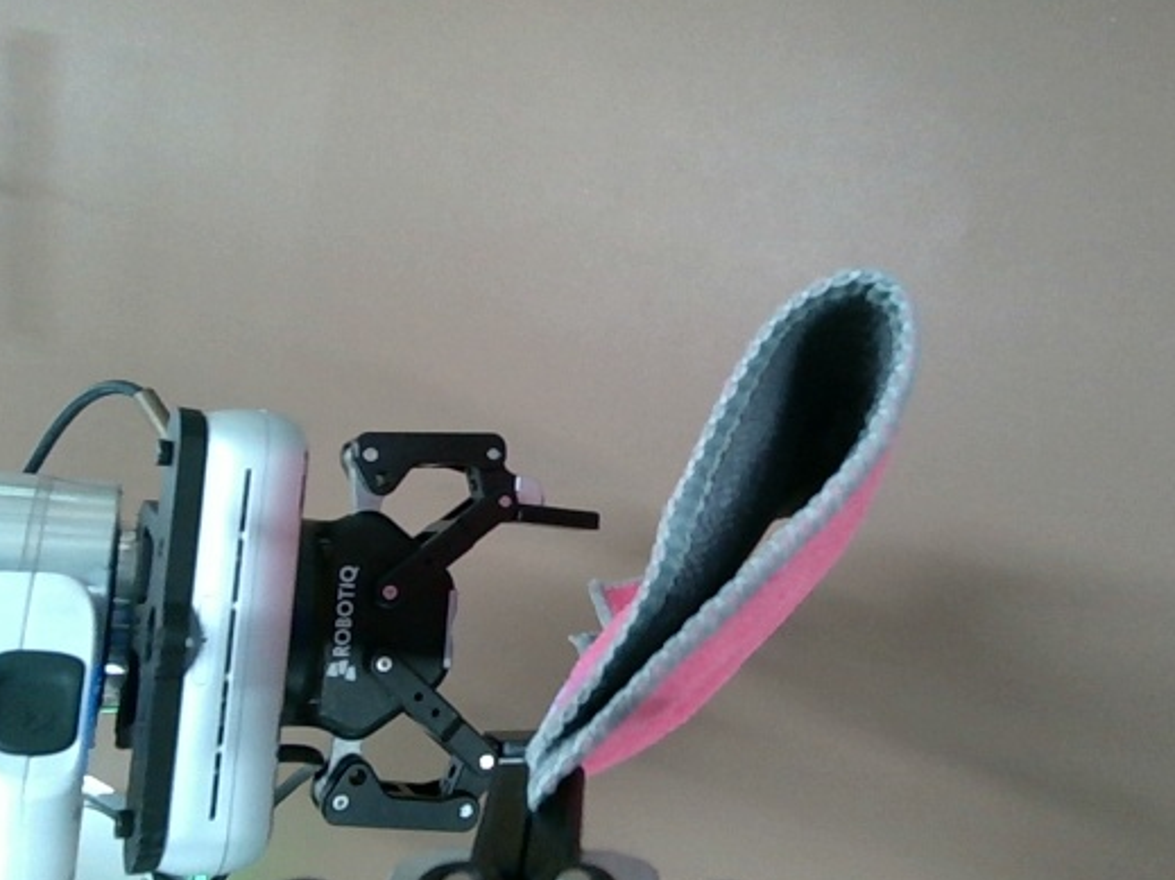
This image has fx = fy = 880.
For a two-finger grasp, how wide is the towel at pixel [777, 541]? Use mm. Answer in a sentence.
Width-wise, the towel at pixel [777, 541] comes in at 30mm.
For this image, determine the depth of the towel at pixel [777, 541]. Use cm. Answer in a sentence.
From the lens, the towel at pixel [777, 541] is about 15cm away.
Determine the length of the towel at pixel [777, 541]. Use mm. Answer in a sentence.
The span of the towel at pixel [777, 541] along its longest direction is 95mm.
